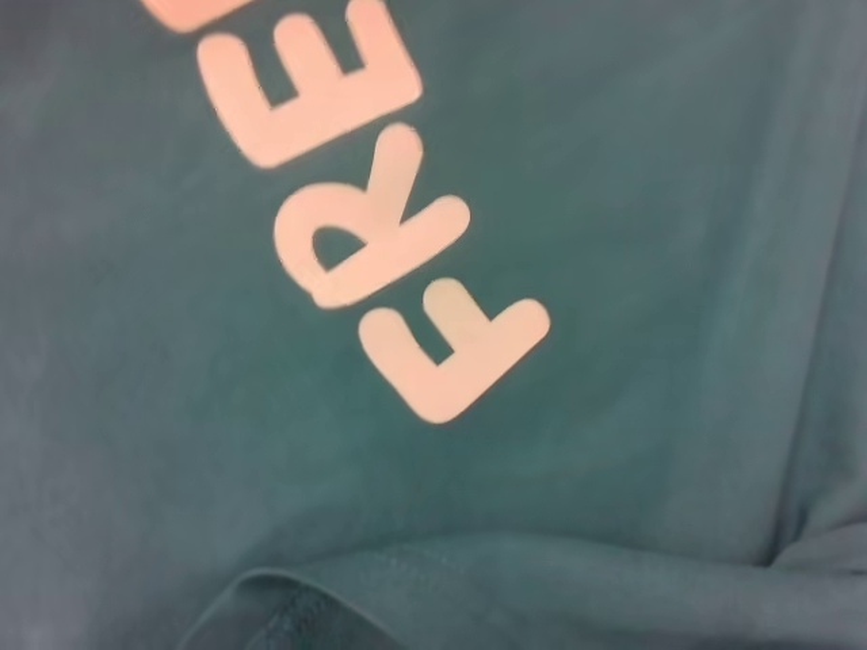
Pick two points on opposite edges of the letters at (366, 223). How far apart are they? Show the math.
True span ~ 2.8 cm
Edge pixels: (338, 183), (403, 275)
Span in the image = sqrt((403 - 338)**2 + (275 - 183)**2) = 113 px
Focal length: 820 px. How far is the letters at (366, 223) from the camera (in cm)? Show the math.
Distance from the camera = focal length * true span / span in the image = 820 * 2.8 / 113 = 20.3 cm
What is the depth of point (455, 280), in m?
0.214
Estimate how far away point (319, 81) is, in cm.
21.0
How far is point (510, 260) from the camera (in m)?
0.220
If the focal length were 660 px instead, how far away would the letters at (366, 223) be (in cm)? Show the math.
Distance from the camera = focal length * true span / span in the image = 660 * 2.8 / 113 = 16.4 cm
